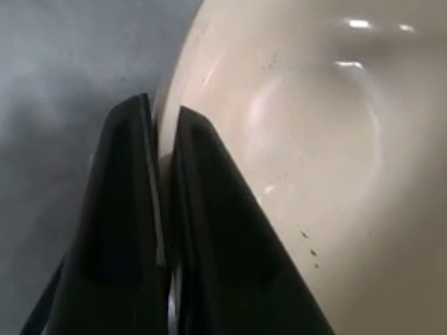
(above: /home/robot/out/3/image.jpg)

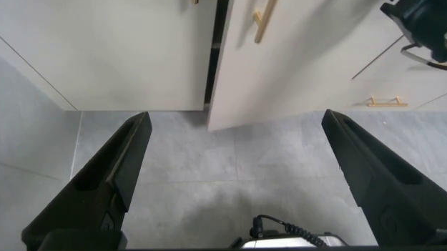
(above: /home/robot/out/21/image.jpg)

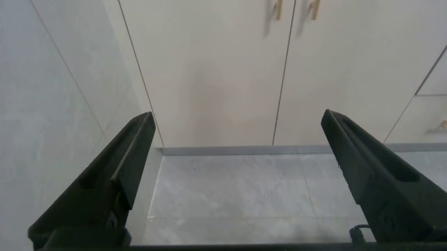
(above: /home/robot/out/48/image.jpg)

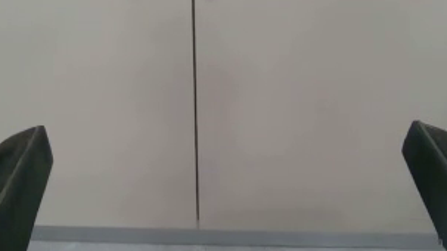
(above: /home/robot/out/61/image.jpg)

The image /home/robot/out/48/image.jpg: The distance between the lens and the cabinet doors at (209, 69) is 623 mm.
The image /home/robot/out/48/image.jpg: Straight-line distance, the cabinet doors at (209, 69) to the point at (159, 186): 492 mm.
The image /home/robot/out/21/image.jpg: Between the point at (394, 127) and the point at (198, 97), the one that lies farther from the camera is the point at (394, 127).
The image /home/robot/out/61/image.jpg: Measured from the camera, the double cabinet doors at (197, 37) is 554 mm away.
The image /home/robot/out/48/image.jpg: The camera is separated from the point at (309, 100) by 694 mm.
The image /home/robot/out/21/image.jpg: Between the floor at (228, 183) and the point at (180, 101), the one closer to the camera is the point at (180, 101).
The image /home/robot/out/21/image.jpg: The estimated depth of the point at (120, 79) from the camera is 582 mm.
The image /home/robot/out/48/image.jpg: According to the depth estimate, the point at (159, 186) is 850 mm from the camera.
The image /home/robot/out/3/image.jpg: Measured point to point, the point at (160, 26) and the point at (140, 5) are 36 mm apart.
